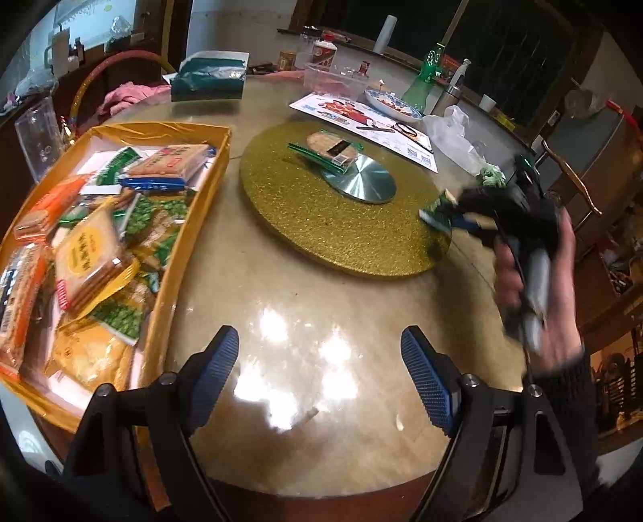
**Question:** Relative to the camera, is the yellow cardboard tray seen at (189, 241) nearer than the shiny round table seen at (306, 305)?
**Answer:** yep

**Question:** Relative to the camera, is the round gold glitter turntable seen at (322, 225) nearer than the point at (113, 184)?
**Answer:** nope

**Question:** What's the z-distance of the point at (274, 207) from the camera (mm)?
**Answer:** 255 mm or so.

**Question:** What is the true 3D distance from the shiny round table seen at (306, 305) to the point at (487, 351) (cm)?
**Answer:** It's about 24.4 cm.

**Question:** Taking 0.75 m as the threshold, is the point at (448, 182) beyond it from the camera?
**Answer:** nope

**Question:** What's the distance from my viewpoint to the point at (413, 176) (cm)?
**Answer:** About 37.6 cm from the camera.

